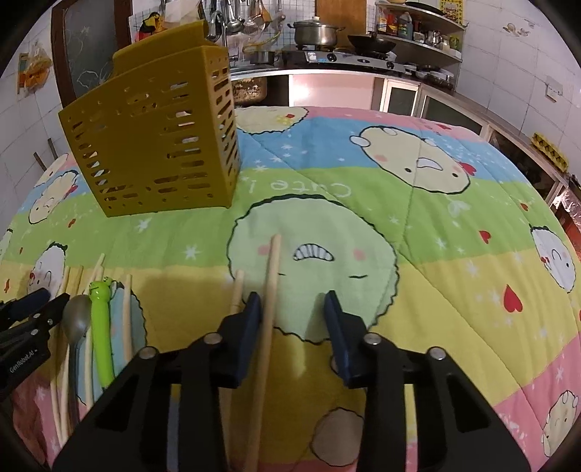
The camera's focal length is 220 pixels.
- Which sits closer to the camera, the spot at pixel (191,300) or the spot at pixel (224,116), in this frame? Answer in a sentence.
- The nearer one is the spot at pixel (191,300).
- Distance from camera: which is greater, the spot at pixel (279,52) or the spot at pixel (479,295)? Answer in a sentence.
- The spot at pixel (279,52) sits farther back.
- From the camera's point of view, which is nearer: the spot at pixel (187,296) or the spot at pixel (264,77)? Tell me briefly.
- Looks like the spot at pixel (187,296).
